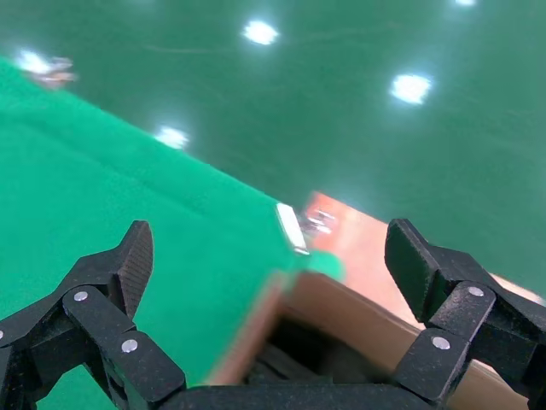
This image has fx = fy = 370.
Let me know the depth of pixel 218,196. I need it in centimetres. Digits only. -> 52.6
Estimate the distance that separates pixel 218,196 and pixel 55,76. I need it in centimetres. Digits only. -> 36.1
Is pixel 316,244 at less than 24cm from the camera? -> no
